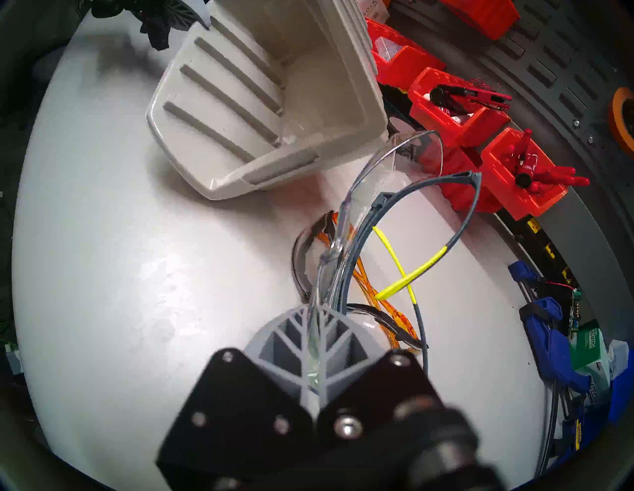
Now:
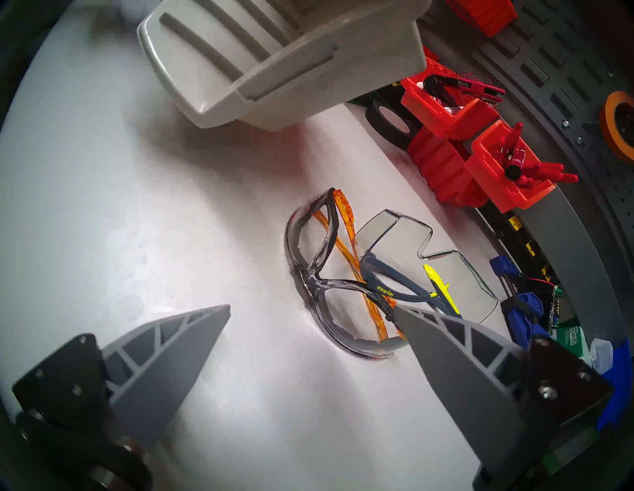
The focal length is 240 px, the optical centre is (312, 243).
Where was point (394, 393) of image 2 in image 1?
hidden
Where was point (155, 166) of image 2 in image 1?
[178, 200]
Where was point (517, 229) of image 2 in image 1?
[536, 231]
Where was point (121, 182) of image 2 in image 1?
[148, 217]
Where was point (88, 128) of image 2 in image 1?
[113, 166]
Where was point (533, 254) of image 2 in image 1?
[553, 256]
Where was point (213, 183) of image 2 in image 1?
[232, 212]
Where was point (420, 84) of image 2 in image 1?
[427, 96]
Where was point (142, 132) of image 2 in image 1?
[164, 168]
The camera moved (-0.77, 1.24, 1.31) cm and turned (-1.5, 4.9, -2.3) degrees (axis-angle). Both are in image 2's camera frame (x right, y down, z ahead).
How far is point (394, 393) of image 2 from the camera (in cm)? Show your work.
Match in image 1: hidden, so can't triangulate
Depth by eye ≈ 16.7 cm
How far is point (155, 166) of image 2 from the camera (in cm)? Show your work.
Match in image 1: (178, 200)
Lens distortion: too large to triangulate
Depth by eye ≈ 17.1 cm
